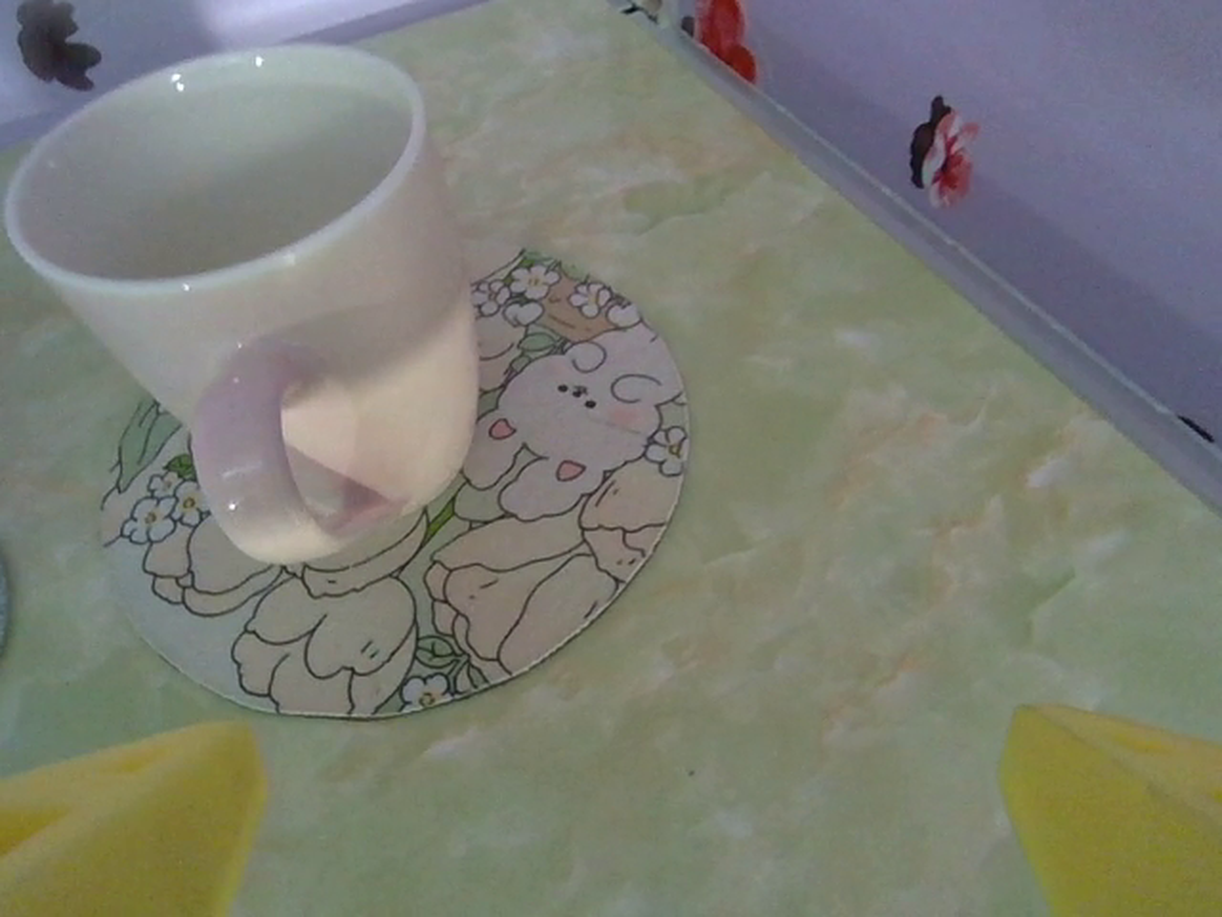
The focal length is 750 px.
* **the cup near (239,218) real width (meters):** 0.073
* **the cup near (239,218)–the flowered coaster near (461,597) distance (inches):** 4.4
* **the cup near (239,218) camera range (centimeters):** 18.2
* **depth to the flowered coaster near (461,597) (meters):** 0.201
